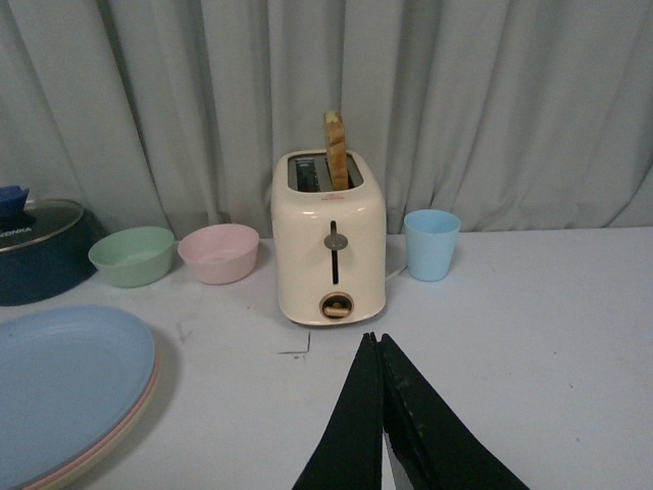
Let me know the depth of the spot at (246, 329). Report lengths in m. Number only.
0.517
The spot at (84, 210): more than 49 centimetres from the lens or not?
Yes
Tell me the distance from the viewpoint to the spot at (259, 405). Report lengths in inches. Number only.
16.1
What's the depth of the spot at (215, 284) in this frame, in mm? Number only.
610
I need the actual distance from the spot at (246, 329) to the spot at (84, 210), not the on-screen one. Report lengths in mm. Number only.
349
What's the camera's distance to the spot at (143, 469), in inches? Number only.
13.9
